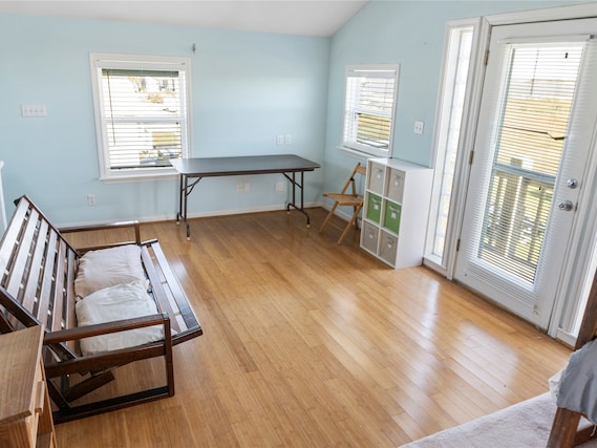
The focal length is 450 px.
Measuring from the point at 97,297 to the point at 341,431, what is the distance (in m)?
1.43

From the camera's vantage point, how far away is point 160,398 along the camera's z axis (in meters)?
2.30

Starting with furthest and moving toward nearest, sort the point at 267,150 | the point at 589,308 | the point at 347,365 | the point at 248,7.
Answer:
the point at 267,150 → the point at 248,7 → the point at 347,365 → the point at 589,308

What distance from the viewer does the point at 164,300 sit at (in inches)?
97.7

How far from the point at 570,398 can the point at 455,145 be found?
242 cm

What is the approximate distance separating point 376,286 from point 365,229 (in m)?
0.88

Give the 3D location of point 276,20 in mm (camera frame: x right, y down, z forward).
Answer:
(-231, -2124, 4738)

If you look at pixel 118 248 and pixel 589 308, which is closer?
pixel 589 308

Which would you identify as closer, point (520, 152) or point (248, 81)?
point (520, 152)

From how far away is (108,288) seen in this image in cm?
254

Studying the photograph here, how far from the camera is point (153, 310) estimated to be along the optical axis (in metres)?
2.36

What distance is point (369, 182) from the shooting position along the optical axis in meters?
4.33

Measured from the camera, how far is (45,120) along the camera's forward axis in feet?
14.2

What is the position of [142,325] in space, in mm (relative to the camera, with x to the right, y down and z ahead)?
(-714, 465, 2059)

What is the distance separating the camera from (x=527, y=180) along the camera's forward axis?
10.2 feet

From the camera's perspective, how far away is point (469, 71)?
11.2 feet

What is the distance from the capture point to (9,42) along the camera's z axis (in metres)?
4.02

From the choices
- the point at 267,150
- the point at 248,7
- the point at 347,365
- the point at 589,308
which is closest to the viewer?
the point at 589,308

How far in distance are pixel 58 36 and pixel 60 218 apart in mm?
1765

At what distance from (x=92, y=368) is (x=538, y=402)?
223cm

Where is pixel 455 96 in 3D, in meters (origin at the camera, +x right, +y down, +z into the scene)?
(1.28, -1.04, 3.73)

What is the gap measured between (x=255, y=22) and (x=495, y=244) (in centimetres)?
324

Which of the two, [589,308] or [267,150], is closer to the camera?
[589,308]
